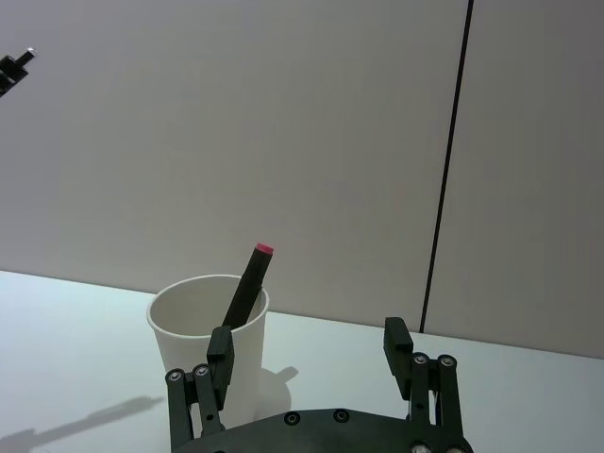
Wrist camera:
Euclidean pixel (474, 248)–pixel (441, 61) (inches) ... 7
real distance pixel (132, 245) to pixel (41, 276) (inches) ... 7
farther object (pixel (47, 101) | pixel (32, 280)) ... pixel (32, 280)
